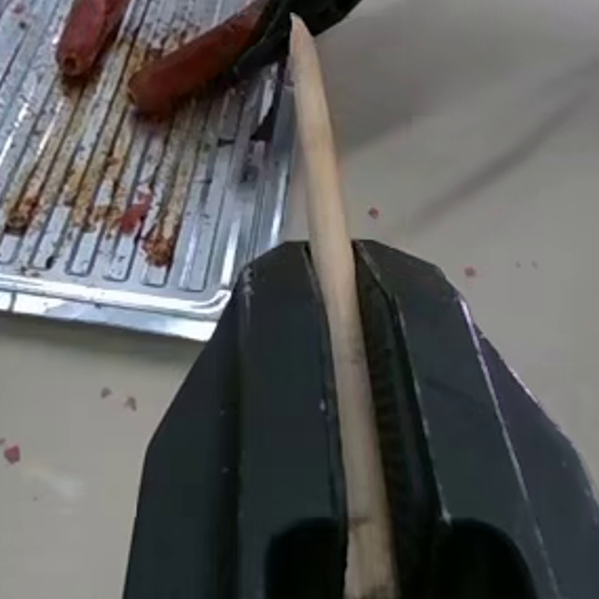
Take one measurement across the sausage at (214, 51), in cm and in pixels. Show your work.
True span ≈ 5.8 cm
Endpoints: (134, 105), (258, 22)
Span in pixels = √((258 − 134)² + (105 − 22)²) = 149 px
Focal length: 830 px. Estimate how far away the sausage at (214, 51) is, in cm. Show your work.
Distance = focal length × true span / span in pixels = 830 × 5.8 / 149 = 32.3 cm
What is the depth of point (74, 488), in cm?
22.7
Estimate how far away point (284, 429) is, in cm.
6.5
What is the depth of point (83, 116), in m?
0.312
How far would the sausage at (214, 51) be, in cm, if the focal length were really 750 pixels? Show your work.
Distance = focal length × true span / span in pixels = 750 × 5.8 / 149 = 29.2 cm
